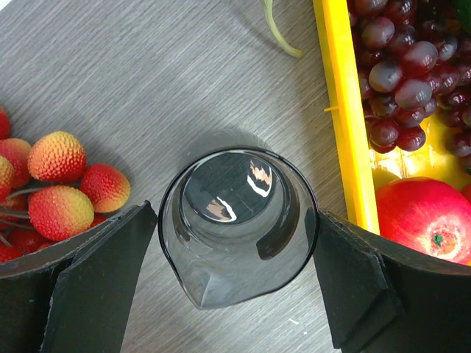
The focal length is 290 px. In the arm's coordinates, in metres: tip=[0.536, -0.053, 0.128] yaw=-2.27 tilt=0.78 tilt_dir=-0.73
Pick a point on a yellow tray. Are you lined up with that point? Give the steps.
Yellow tray: at (366, 169)
Where the gripper would land if it went straight down: (227, 187)
Offset right in the picture ≈ 0.093 m
Offset up in the picture ≈ 0.020 m
Picture right, in the arm's axes = (cos(yaw), sin(yaw)) = (cos(-2.27), sin(-2.27)) = (-0.644, -0.765)
Picture up, in the arm's axes = (-sin(yaw), cos(yaw)) = (0.765, -0.644)
Move = offset right × picture right + offset up × picture up = 0.093 × (-0.644, -0.765) + 0.020 × (0.765, -0.644) = (-0.045, -0.084) m
New position = tip + move = (0.536, -0.053) + (-0.045, -0.084) = (0.491, -0.137) m
Length of the move = √((-0.045)² + (-0.084)²) = 0.095 m
Lined up (within 0.02 m)? 0.095 ≥ 0.02, so no
